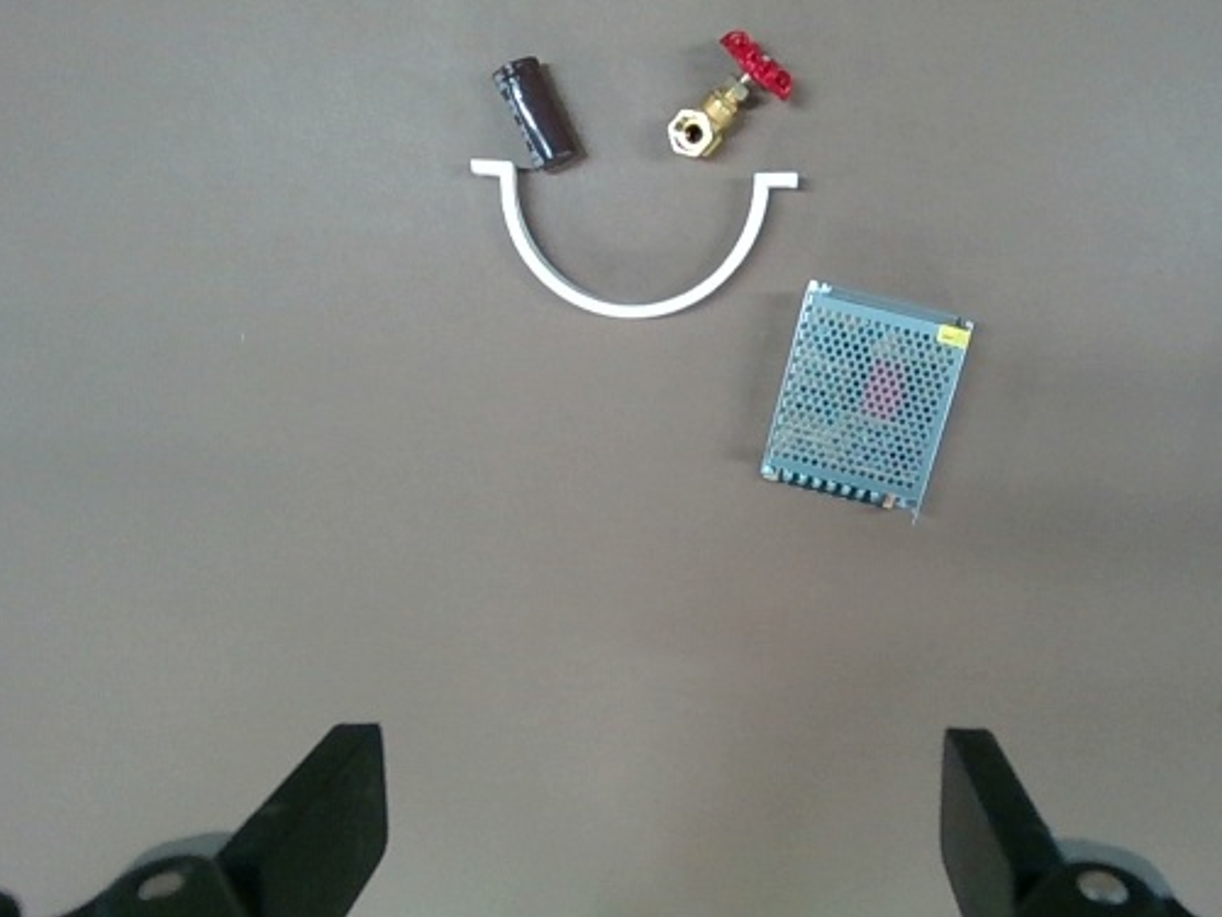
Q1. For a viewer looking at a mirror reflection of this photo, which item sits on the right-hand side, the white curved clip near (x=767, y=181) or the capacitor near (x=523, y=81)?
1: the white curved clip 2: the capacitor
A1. 2: the capacitor

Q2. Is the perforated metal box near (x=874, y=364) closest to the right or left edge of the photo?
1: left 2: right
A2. 2: right

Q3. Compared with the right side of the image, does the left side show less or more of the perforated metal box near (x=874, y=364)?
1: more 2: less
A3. 2: less

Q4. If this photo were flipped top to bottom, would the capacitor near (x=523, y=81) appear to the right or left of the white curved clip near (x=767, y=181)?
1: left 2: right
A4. 1: left

